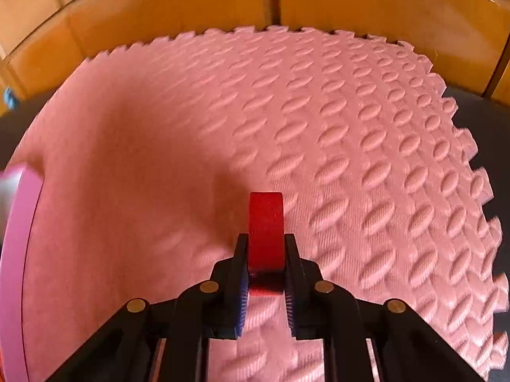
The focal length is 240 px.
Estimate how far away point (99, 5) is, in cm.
24.6
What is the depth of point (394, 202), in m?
0.140
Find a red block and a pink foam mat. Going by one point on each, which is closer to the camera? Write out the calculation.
Red block: at (266, 228), depth ≈ 10.2 cm
Pink foam mat: at (232, 124), depth ≈ 18.5 cm
Depths: 10.2 < 18.5
Closer to the camera: red block
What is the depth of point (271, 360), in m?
0.098
